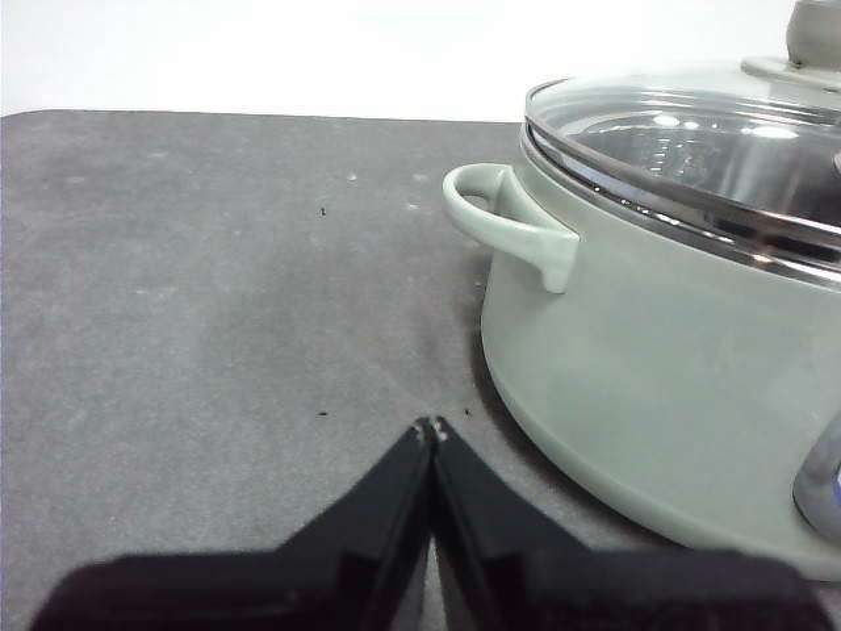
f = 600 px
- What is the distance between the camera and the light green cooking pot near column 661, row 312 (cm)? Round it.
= 20
